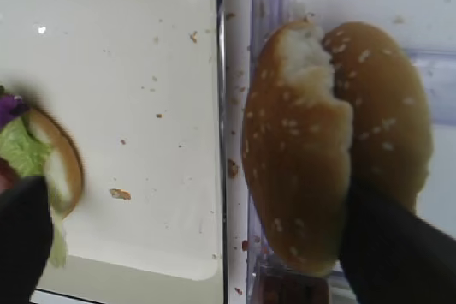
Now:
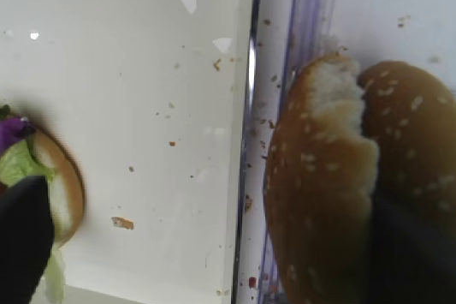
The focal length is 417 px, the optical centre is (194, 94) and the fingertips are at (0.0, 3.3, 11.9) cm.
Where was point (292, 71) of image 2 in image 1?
[264, 39]
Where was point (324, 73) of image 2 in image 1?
[292, 40]
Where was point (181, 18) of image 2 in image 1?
out of view
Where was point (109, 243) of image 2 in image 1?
[109, 214]
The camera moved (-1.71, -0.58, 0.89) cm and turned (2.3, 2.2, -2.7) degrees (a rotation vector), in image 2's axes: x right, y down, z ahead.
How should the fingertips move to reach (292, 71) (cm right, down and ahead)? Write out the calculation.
In image 1: (264, 39)
Lens distortion: small
Without the rotation = (264, 39) rotated by (-2.3, -2.2, 2.7) degrees = (249, 59)
Disparity in x = 249 − 292 = -43 px
Pixels from centre = 249 − 194 = 55 px
Depth = (focal length × move right − pixels from centre × move ahead) / disparity = (417 × (-1.71) − 55 × 0.89) / (-43) = (-713.07 − 48.95) / (-43) = -762.02 / (-43) = 17.7 cm
Right of the camera = (x − centre x) × depth / focal length = (292 − 194) × 17.7 / 417 = 4.2 cm
Down from the camera = (y − centre y) × depth / focal length = (71 − 94) × 17.7 / 417 = -1.0 cm
From the fingertips = (right, down, depth) − fingertips = (4.2, -1.0, 17.7) − (0.0, 3.3, 11.9) = (4.2, -4.3, 5.8) cm
Is that point where the fingertips would close? no
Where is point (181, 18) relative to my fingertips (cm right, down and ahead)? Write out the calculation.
In image 1: out of view, so can't triangulate
Depth ≈ 18.4 cm
Right of the camera = (x − centre x) × depth / focal length = (181 − 194) × 18.4 / 417 = -0.6 cm
Down from the camera = (y − centre y) × depth / focal length = (18 − 94) × 18.4 / 417 = -3.4 cm
From the fingertips = (right, down, depth) − fingertips = (-0.6, -3.4, 18.4) − (0.0, 3.3, 11.9) = (-0.6, -6.7, 6.5) cm
Is that point where the fingertips would close? no
